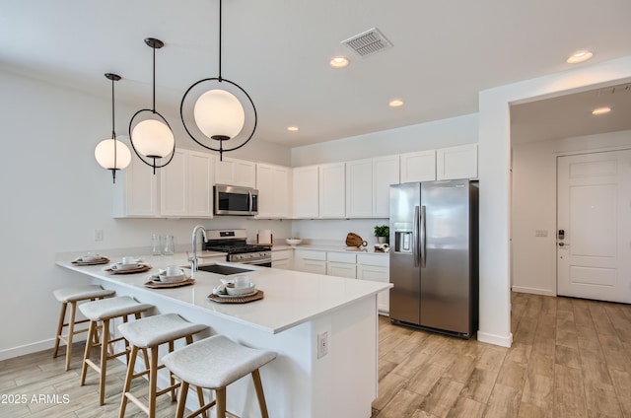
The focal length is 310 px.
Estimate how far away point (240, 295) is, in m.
1.75
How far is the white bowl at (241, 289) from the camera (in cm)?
174.1
